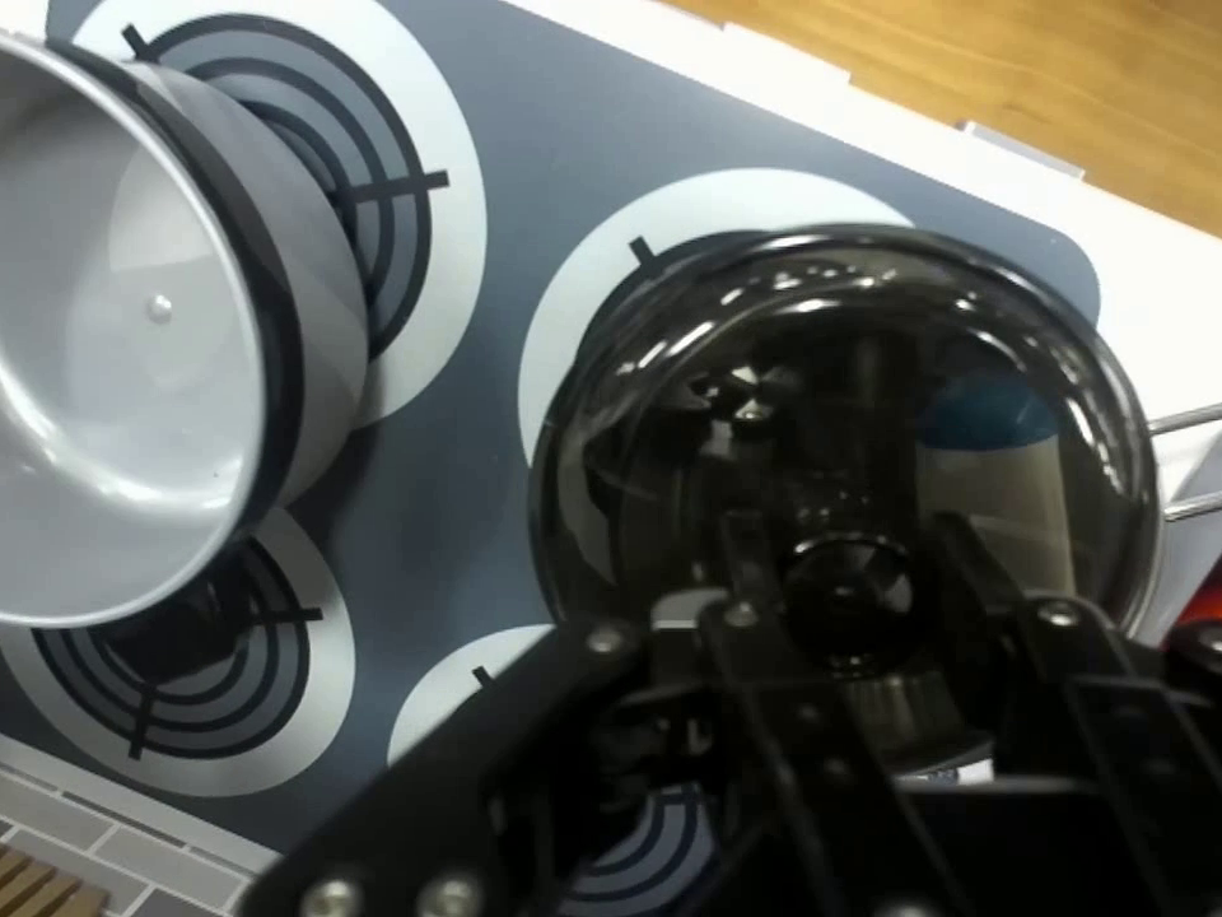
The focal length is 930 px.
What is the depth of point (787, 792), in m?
0.086
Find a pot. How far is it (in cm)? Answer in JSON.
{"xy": [117, 301], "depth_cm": 24.7}
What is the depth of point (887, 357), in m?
0.158
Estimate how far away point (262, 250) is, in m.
0.185
